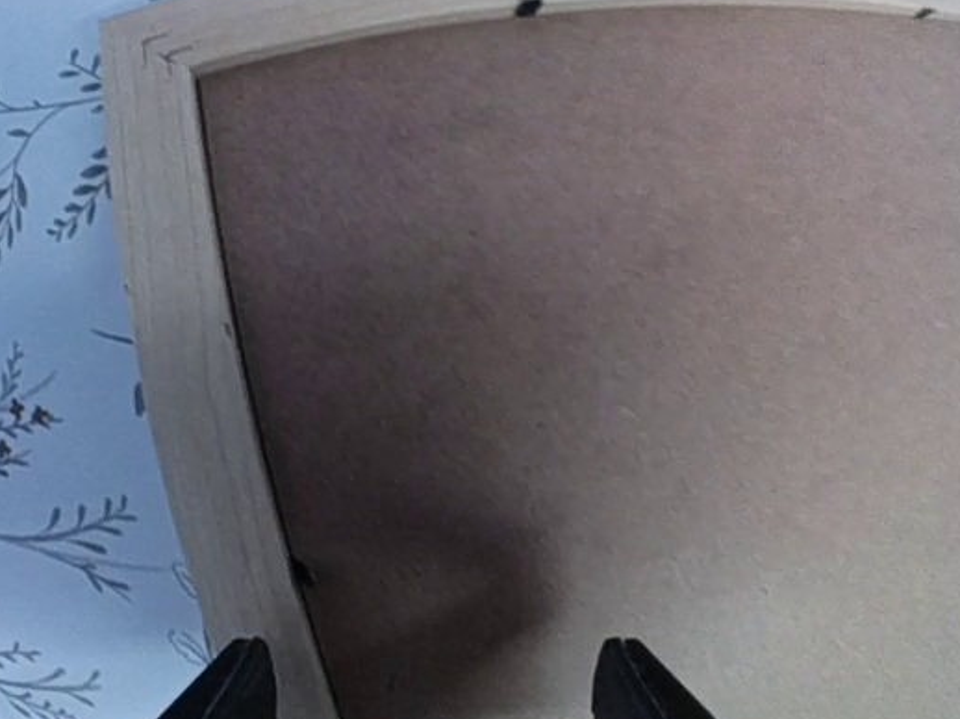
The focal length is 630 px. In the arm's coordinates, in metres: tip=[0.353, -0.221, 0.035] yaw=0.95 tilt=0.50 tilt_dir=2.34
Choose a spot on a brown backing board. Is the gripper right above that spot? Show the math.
Brown backing board: pixel (634, 310)
Going straight down, the gripper lands at: (426, 629)
Gap right in the picture ≈ 0.040 m
Gap up in the picture ≈ 0.061 m
Picture right, in the arm's axes = (cos(yaw), sin(yaw)) = (cos(0.95), sin(0.95)) = (0.582, 0.813)
Picture up, in the arm's axes = (-sin(yaw), cos(yaw)) = (-0.813, 0.582)
Move = gap right × picture right + gap up × picture up = 0.040 × (0.582, 0.813) + 0.061 × (-0.813, 0.582) = (-0.026, 0.068) m
Target = tip + move = (0.353, -0.221) + (-0.026, 0.068) = (0.327, -0.153) m
Length of the move = √((-0.026)² + 0.068²) = 0.073 m
Lined up (within 0.02 m)? 0.073 ≥ 0.02, so no
